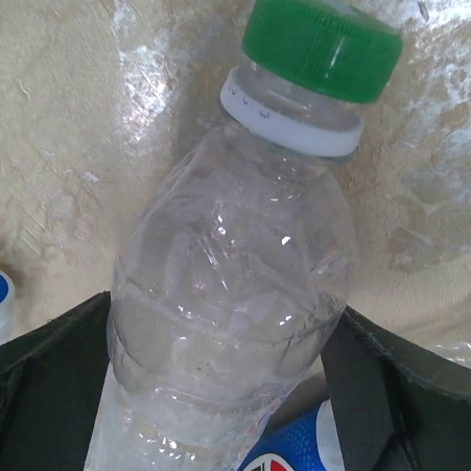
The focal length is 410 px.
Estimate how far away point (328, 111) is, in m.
0.095
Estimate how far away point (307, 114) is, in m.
0.094
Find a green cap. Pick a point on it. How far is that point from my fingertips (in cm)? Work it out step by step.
Where the fingertips would meet: pixel (214, 299), depth ≈ 14.8 cm
Green cap: pixel (322, 45), depth ≈ 8.1 cm
Forward = object depth − fingertip depth = 8.1 − 14.8 = -6.7 cm
Right of the fingertips ≈ 2.5 cm
Down from the fingertips ≈ -6.2 cm
Distance = √(forward² + right² + down²) = √((-6.7)² + 2.5² + (-6.2)²) = 9.5 cm
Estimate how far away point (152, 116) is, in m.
0.127
